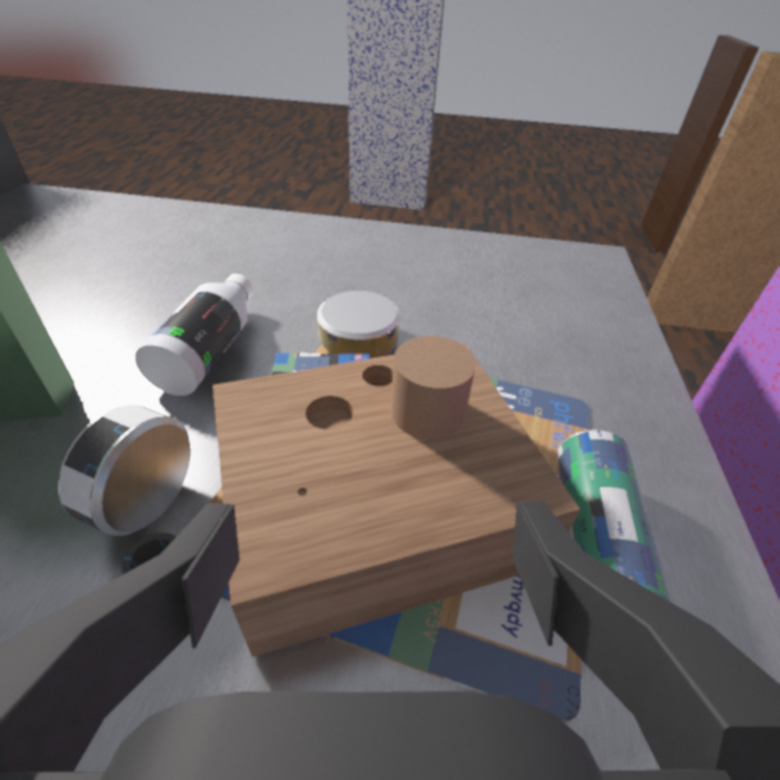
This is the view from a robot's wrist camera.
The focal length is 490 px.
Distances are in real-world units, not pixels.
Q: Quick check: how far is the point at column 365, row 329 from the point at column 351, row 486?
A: about 21 centimetres
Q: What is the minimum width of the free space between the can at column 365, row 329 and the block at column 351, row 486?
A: about 8 centimetres
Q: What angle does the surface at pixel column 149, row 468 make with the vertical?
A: about 0°
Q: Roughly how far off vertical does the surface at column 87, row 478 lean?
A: about 44°
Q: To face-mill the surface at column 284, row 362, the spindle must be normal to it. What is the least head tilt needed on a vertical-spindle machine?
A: about 0°
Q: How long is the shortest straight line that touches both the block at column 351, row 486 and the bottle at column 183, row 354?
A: about 7 centimetres
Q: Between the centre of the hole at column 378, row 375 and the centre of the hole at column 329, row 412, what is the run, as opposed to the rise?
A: about 5 centimetres
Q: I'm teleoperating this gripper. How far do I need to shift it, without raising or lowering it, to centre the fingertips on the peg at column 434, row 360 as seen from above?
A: about 17 centimetres
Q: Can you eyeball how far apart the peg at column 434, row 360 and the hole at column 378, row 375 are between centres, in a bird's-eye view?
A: about 5 centimetres
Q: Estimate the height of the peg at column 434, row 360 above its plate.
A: about 5 centimetres
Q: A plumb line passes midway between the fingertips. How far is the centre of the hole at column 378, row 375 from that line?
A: about 21 centimetres
